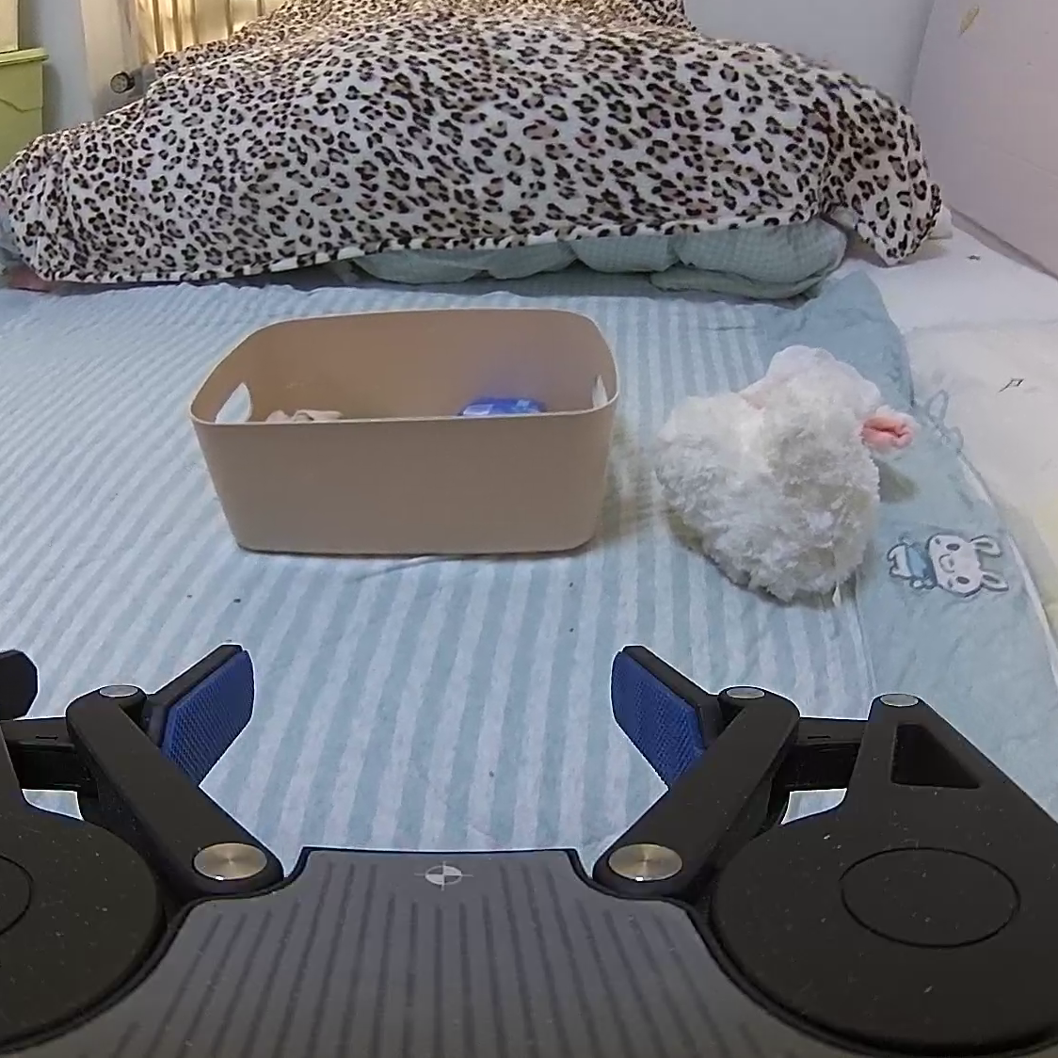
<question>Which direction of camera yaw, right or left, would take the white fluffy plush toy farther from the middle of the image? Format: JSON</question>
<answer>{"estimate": "left"}</answer>
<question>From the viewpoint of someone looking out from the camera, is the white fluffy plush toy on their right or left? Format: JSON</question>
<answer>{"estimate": "right"}</answer>
